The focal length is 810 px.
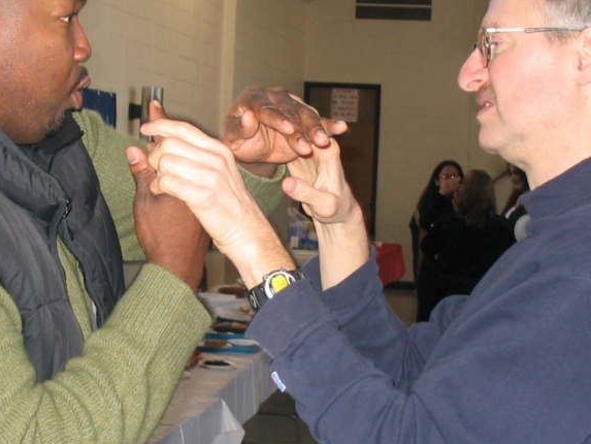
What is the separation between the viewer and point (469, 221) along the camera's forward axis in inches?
203

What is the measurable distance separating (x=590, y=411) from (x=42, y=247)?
0.69 meters

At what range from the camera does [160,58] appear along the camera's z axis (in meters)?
6.24

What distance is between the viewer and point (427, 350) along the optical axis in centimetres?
144

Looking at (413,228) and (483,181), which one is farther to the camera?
(413,228)

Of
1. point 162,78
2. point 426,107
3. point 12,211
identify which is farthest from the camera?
point 426,107

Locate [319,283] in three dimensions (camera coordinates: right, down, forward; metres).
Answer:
(0.04, 0.11, 1.43)

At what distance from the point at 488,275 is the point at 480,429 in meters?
0.34

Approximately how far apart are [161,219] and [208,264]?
19.4ft

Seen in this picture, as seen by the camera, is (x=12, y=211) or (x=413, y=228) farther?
(x=413, y=228)

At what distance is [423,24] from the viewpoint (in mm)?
11030

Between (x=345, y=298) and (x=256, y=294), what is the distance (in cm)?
38

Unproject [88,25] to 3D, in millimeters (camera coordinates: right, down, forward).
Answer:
(-1295, -1229, 5000)

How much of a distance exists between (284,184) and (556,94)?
15.1 inches

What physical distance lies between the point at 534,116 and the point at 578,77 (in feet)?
0.24

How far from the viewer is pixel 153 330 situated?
0.98 metres

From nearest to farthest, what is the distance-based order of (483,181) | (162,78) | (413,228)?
(483,181), (162,78), (413,228)

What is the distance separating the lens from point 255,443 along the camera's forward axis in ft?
15.3

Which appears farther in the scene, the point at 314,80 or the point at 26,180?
the point at 314,80

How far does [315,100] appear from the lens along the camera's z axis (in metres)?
11.2

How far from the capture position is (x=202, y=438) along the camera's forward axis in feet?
8.81

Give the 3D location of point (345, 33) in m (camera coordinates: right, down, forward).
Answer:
(0.65, -2.53, 11.07)

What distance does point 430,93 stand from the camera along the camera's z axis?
11005 millimetres
